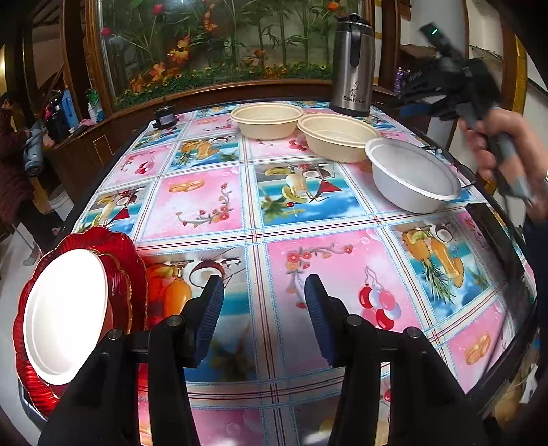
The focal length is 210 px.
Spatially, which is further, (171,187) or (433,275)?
(171,187)

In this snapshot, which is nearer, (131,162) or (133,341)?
(133,341)

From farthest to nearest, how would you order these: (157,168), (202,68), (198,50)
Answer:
(202,68) → (198,50) → (157,168)

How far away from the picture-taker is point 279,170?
302mm

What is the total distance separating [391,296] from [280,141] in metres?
0.324

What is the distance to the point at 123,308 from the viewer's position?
13.3 cm

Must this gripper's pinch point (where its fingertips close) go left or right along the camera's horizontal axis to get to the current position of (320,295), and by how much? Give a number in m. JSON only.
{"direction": "right", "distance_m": 0.028}

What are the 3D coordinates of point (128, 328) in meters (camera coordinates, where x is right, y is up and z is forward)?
(-0.101, -0.077, 0.121)

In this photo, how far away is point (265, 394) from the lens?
113 millimetres

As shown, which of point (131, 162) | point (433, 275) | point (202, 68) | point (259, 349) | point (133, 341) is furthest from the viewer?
point (202, 68)

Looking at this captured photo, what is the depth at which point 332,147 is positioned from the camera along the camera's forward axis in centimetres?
28.2

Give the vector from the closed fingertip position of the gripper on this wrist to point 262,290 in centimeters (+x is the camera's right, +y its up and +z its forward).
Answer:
(-0.1, -2.1, 4.5)

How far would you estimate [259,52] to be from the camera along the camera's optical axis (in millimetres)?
1005

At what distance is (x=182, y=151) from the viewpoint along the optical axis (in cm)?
37.9

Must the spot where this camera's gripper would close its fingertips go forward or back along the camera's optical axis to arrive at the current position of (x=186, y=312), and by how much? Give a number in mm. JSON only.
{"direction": "back", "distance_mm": 45}

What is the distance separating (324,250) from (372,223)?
7.5 centimetres

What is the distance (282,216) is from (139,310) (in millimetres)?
174

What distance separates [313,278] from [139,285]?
128mm

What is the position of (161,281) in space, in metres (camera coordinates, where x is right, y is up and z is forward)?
(-0.100, -0.055, 0.184)

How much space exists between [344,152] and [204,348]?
29.7cm

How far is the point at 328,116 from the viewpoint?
1.187 feet

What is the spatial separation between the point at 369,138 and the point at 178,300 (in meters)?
0.378

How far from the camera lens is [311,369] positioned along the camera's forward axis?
0.125 meters

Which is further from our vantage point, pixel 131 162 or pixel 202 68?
pixel 202 68

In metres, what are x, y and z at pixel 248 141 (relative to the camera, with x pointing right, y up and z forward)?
(-0.029, 0.159, 0.383)

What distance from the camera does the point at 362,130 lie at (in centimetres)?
33.7

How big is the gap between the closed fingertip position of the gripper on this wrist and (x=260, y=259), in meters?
0.069
